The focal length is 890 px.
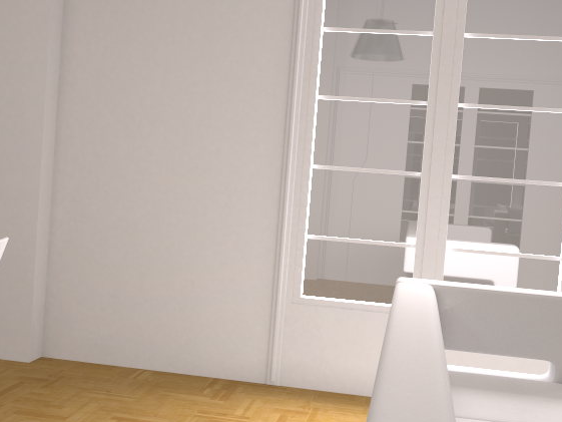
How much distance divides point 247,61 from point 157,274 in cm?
137

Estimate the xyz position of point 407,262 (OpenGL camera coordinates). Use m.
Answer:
(0.72, -0.29, -5.14)

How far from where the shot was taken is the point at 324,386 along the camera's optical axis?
5.19 metres

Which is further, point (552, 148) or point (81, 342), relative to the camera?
point (81, 342)

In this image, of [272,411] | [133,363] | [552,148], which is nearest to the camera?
[272,411]

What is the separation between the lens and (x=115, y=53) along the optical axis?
5.31 m

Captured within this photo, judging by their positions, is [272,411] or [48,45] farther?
[48,45]

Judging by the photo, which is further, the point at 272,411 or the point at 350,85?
the point at 350,85

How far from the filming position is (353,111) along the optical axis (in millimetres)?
5159

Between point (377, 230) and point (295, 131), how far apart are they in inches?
29.1

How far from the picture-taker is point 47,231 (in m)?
5.39

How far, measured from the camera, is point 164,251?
531cm

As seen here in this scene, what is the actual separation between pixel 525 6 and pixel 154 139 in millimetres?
2243

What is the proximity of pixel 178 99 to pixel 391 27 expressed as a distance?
1303 mm

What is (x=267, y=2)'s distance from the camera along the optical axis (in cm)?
516

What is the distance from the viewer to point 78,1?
5.34 metres

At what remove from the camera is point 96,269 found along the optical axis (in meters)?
5.38

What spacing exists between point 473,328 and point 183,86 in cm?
245

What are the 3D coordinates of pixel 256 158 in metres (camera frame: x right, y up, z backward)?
(-0.14, 0.31, -5.20)

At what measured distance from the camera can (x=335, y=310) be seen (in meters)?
5.17

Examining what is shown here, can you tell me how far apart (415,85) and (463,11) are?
1.57ft

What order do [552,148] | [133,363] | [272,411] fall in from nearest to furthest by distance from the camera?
[272,411]
[552,148]
[133,363]

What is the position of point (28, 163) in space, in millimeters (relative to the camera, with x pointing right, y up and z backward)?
(-1505, 281, -5229)
